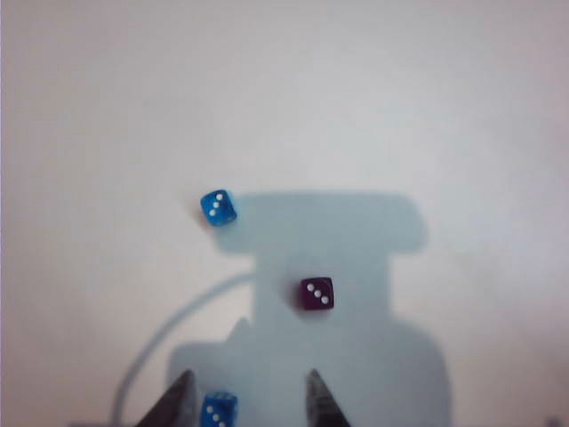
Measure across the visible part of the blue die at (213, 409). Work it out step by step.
Real span ~ 1.3 cm
Endpoints: (201, 409), (236, 409)
Span in pixels = 236 - 201 = 35 px
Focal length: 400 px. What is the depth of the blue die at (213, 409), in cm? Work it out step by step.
Distance = focal length * real span / span in pixels = 400 * 1.3 / 35 = 14.9 cm
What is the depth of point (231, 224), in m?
0.171
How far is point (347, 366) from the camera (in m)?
0.158
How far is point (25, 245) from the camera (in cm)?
17.3
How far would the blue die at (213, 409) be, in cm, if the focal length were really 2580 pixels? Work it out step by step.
Distance = focal length * real span / span in pixels = 2580 * 1.3 / 35 = 95.8 cm
